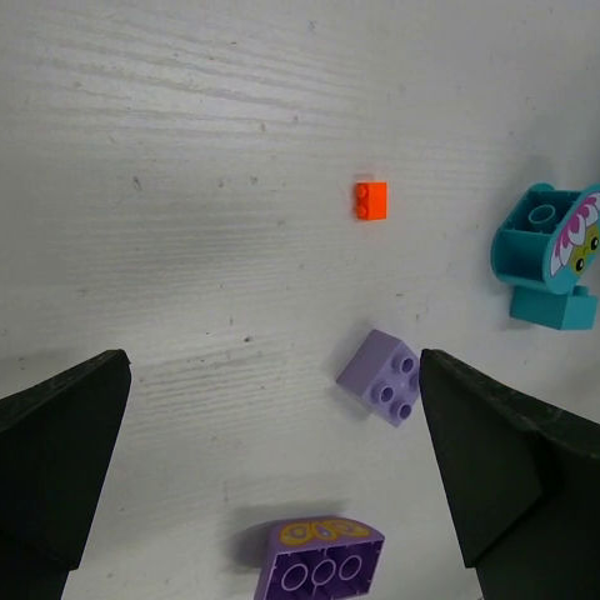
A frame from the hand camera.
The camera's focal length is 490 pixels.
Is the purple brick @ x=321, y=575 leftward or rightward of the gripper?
Right.
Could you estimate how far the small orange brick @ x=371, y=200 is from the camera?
Roughly 0.21 m.
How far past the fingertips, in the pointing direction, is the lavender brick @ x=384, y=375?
Roughly 0.03 m.
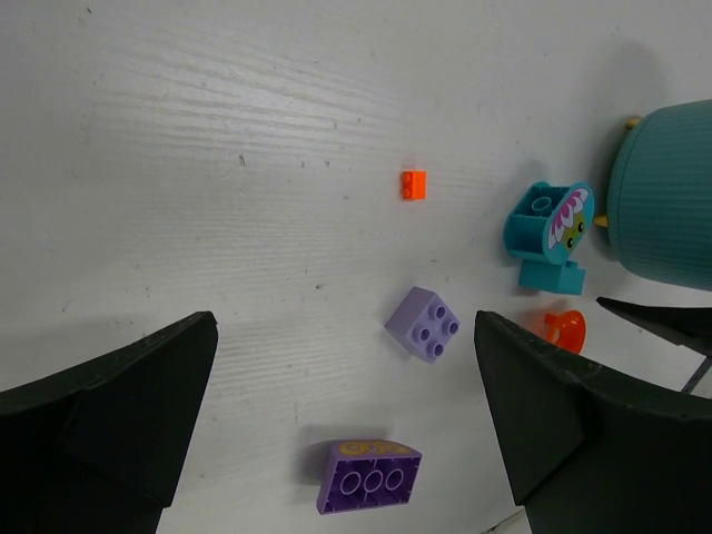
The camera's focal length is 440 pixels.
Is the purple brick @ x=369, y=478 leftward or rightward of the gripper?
Right.
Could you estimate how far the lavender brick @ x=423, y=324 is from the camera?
Roughly 0.25 m.
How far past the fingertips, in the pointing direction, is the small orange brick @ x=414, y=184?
Roughly 0.11 m.
